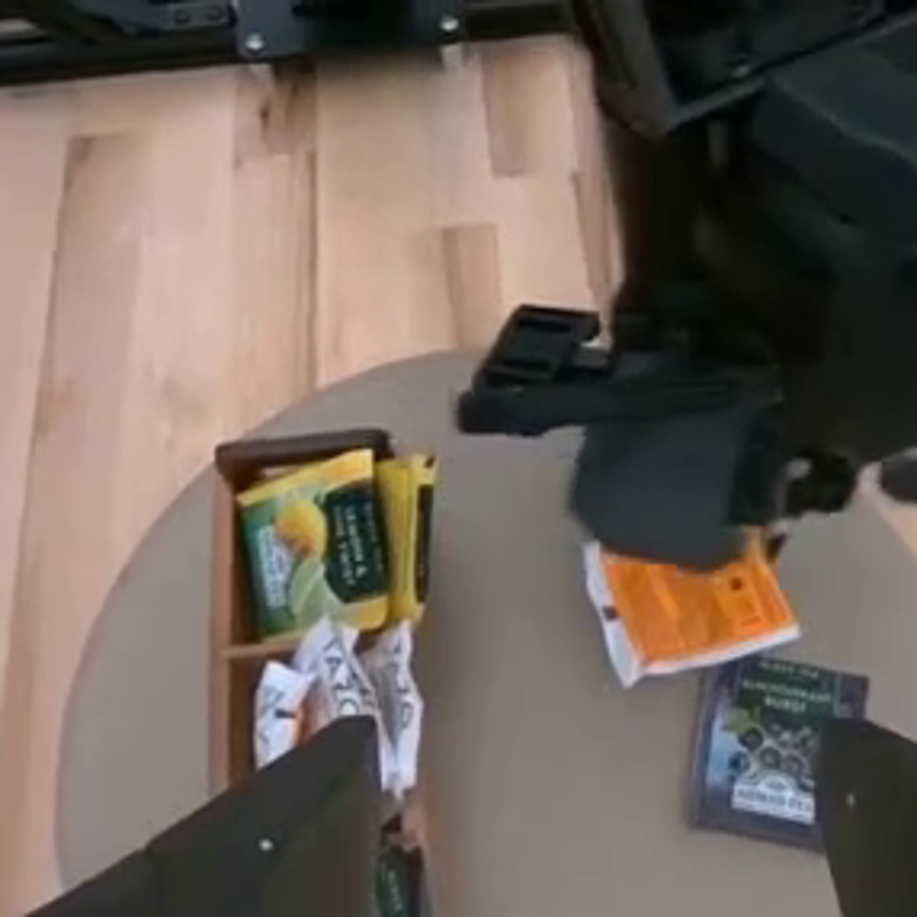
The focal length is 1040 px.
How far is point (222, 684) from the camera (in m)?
0.381
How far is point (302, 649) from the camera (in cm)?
37.9
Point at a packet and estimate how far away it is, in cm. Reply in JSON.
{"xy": [312, 533], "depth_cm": 39.3}
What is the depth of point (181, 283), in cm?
52.9
